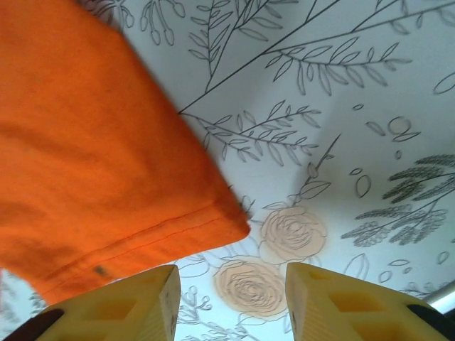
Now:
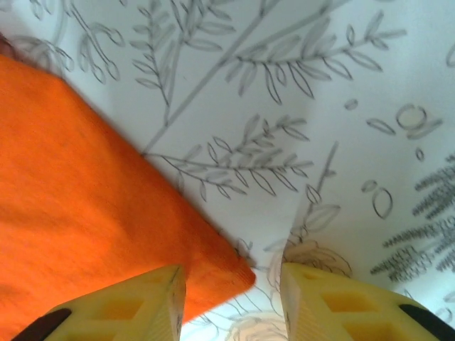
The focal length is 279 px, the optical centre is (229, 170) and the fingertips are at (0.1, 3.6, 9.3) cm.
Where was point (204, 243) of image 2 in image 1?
[215, 194]
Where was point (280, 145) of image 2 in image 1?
[296, 127]
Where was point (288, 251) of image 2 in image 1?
[282, 212]
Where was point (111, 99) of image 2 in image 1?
[162, 60]
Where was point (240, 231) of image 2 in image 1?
[247, 189]
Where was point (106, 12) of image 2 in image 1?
out of view
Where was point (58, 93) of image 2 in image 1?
[115, 46]
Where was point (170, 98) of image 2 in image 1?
[214, 71]
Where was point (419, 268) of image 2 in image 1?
[377, 238]
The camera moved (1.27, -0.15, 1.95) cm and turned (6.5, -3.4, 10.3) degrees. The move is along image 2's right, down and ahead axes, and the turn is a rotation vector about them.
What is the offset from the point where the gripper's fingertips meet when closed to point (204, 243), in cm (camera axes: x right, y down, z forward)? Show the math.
Match in image 1: (215, 194)
Lens distortion: small
With the camera's turn undone = (215, 194) rotated by (-6.5, 3.4, -10.3) degrees = (239, 227)
Parallax in x = 239 - 204 = 35 px
Pixels from centre = 239 - 229 = 10 px
Depth = (focal length × move right - pixels from centre × move ahead) / parallax = (279 × 1.27 - 10 × 1.95) / 35 = (354.33 - 19.5) / 35 = 334.83 / 35 = 9.6 cm
Right of the camera = (x - centre x) × depth / focal length = (204 - 229) × 9.6 / 279 = -0.9 cm
Down from the camera = (y - centre y) × depth / focal length = (243 - 170) × 9.6 / 279 = 2.5 cm
Offset = (right, down, depth) - fingertips = (-0.9, 2.5, 9.6) - (0.1, 3.6, 9.3) = (-1.0, -1.1, 0.3) cm
Would closing now pinch that exact spot? maybe
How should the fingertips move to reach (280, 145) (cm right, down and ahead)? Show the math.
Match in image 1: (296, 127)
Lens distortion: small
With the camera's turn undone = (296, 127) rotated by (-6.5, 3.4, -10.3) degrees = (307, 146)
Parallax in x = 307 - 280 = 27 px
Pixels from centre = 307 - 229 = 78 px
Depth = (focal length × move right - pixels from centre × move ahead) / parallax = (279 × 1.27 - 78 × 1.95) / 27 = (354.33 - 152.1) / 27 = 202.23 / 27 = 7.5 cm
Right of the camera = (x - centre x) × depth / focal length = (280 - 229) × 7.5 / 279 = 1.4 cm
Down from the camera = (y - centre y) × depth / focal length = (145 - 170) × 7.5 / 279 = -0.7 cm
Offset = (right, down, depth) - fingertips = (1.4, -0.7, 7.5) - (0.1, 3.6, 9.3) = (1.3, -4.3, -1.8) cm
Would closing now pinch that exact spot? no
